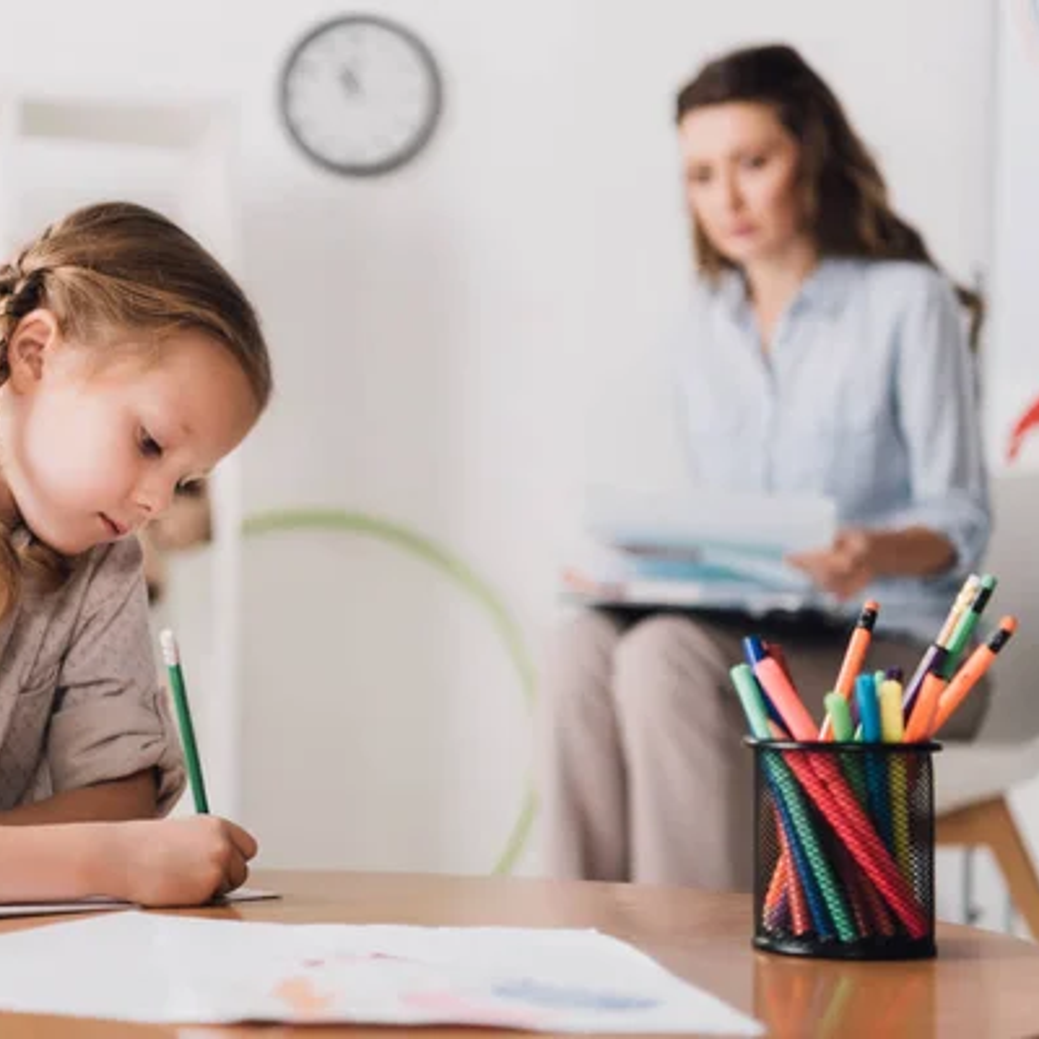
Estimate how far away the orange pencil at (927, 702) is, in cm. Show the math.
Opposite edges: (934, 671), (917, 743)
True size across the line of sight ≈ 3.7 cm
Size in the image = √((934 - 917)² + (743 - 671)²) = 74 px
Focal length ≈ 1990 px
Distance = focal length × true size / size in the image = 1990 × 3.7 / 74 = 99.5 cm
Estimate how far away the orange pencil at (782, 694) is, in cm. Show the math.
Opposite edges: (762, 659), (813, 742)
True size across the line of sight ≈ 5.0 cm
Size in the image = √((813 - 762)² + (742 - 659)²) = 97 px
Distance = focal length × true size / size in the image = 1990 × 5.0 / 97 = 102.6 cm
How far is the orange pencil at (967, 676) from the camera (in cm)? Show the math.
Opposite edges: (1016, 618), (928, 729)
True size across the line of sight ≈ 7.3 cm
Size in the image = √((1016 - 928)² + (729 - 618)²) = 142 px
Distance = focal length × true size / size in the image = 1990 × 7.3 / 142 = 102.3 cm
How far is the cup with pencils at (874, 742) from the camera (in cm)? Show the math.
Opposite edges: (872, 602), (872, 957)
True size across the line of sight ≈ 17.1 cm
Size in the image = 957 - 602 = 355 px
Distance = focal length × true size / size in the image = 1990 × 17.1 / 355 = 95.9 cm
